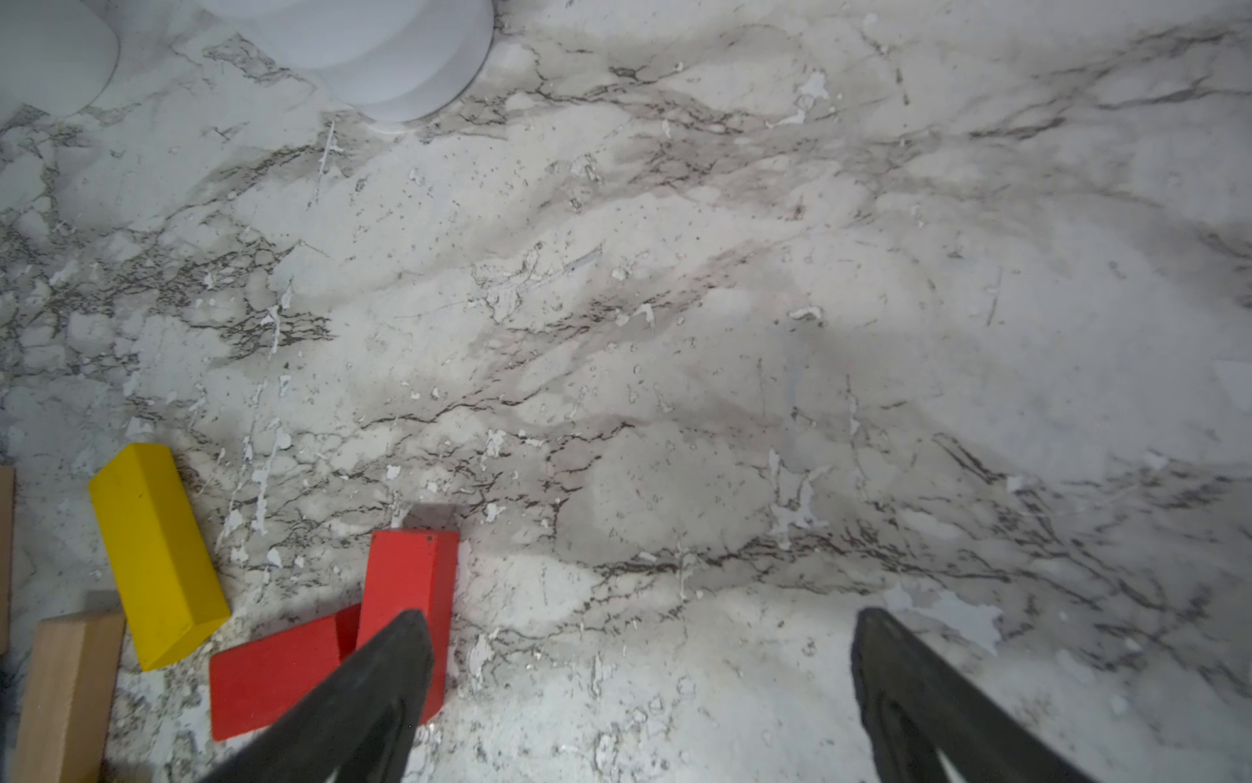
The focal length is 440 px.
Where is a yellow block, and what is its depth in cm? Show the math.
Pixel: (176, 607)
Edge pixels: (128, 446), (189, 653)
Span in pixels = √((189 - 128)² + (653 - 446)²) = 216 px
Real span ≈ 9.1 cm
Distance from the camera = focal length · real span / span in pixels = 440 · 9.1 / 216 = 18.5 cm
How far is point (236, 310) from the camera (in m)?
0.23
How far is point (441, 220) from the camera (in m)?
0.21
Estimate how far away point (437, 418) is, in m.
0.19
